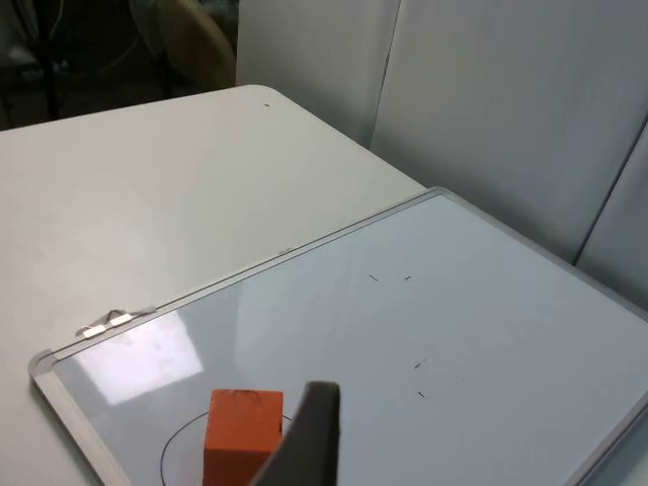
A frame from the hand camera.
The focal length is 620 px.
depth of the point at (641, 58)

667 mm

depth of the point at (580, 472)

542 mm

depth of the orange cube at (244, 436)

408 mm

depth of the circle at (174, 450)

505 mm

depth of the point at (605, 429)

582 mm

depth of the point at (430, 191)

884 mm

